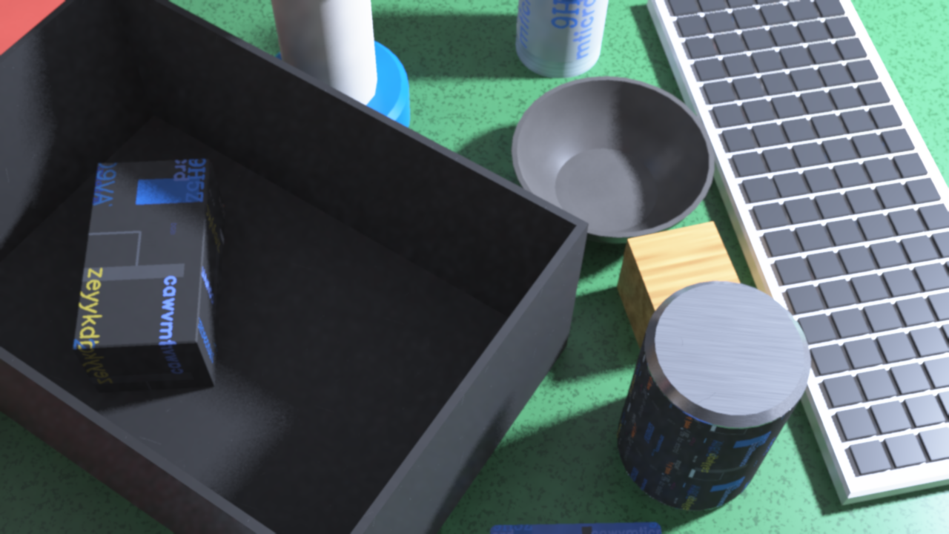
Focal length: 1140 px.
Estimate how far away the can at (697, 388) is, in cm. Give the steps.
Actual size ≈ 7.2 cm
Opposite edges: (639, 354), (777, 436)
Size in the image = √((777 - 639)² + (436 - 354)²) = 161 px
Depth = focal length · actual size / size in the image = 1140 · 7.2 / 161 = 51.0 cm
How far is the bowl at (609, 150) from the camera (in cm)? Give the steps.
Actual size ≈ 11.2 cm
Opposite edges: (541, 95), (688, 214)
Size in the image = √((688 - 541)² + (214 - 95)²) = 189 px
Depth = focal length · actual size / size in the image = 1140 · 11.2 / 189 = 67.6 cm
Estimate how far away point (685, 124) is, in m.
0.672
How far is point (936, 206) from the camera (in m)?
0.662
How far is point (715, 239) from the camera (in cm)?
60.9
